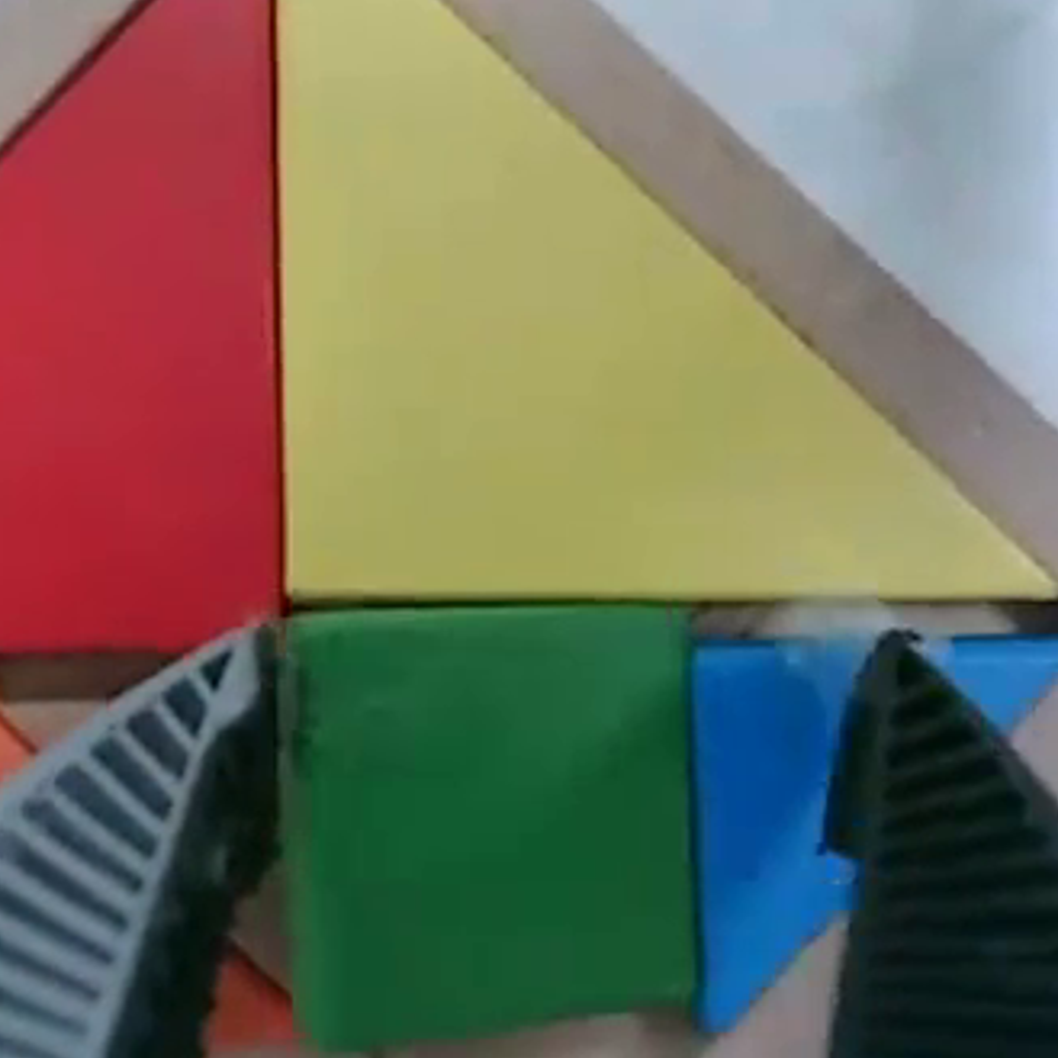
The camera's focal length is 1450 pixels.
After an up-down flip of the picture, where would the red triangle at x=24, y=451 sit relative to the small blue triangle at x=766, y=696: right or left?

left

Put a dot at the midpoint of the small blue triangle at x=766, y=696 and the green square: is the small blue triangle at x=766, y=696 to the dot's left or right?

right

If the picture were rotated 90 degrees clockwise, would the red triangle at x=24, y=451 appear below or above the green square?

above

